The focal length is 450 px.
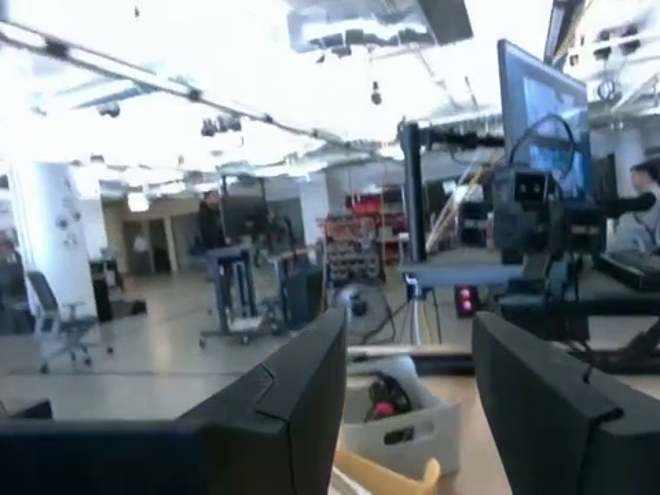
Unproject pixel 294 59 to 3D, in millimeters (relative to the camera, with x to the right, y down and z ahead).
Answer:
(-303, -1671, 4013)

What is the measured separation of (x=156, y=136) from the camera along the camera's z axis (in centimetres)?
494.7

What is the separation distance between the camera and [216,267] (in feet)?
14.54

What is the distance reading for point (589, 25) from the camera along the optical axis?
3498mm

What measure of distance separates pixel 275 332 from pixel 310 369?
4.24 metres

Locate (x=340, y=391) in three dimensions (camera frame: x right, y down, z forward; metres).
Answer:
(0.002, 0.031, 0.095)

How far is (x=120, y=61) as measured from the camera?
3.99 metres

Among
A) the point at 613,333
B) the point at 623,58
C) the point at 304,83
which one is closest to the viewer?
the point at 613,333

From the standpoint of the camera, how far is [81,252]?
188.71 inches

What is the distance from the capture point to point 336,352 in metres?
0.09

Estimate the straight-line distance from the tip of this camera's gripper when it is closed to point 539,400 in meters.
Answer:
0.04

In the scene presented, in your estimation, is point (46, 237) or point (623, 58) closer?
point (623, 58)

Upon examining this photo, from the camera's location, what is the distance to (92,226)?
5.03m

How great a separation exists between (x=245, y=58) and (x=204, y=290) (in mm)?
2703

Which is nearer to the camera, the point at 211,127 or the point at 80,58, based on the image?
the point at 80,58

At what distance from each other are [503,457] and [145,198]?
18.286ft

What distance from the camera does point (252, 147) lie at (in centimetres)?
494.1

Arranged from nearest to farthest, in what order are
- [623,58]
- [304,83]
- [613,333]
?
[613,333]
[623,58]
[304,83]

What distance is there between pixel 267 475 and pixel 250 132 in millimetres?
5089

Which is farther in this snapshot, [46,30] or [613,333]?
[46,30]

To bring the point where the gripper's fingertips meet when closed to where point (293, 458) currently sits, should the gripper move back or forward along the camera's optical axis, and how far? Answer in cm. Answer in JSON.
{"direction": "back", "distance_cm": 4.5}

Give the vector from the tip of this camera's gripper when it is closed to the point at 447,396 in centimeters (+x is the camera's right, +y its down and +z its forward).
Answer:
(13.1, 17.2, 45.0)

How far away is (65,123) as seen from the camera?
472.0 cm

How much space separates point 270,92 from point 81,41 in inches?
62.77

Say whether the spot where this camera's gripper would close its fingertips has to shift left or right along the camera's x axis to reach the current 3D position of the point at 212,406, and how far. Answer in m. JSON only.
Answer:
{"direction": "left", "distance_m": 0.036}

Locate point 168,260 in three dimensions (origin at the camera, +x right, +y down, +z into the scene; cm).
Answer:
(-184.0, 15.1, 529.3)

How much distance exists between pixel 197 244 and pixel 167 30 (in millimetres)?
2333
